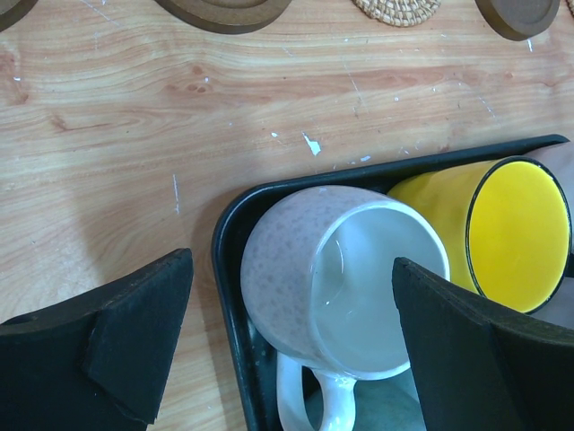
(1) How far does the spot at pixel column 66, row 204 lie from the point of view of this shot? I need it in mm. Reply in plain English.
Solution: Measured from the camera, the spot at pixel column 66, row 204 is 177 mm away.
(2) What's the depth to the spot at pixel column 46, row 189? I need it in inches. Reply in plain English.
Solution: The spot at pixel column 46, row 189 appears at a camera distance of 6.8 in.
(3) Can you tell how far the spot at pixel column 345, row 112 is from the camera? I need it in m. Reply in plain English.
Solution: In camera coordinates, the spot at pixel column 345, row 112 has a depth of 0.243 m.
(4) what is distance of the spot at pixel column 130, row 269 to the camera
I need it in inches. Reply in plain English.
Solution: In this image, the depth of the spot at pixel column 130, row 269 is roughly 7.5 in.
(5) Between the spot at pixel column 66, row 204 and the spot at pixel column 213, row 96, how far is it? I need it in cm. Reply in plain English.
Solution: Taking depth into account, the spot at pixel column 213, row 96 and the spot at pixel column 66, row 204 are 9.9 cm apart.
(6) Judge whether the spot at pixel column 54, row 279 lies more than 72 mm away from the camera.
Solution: yep
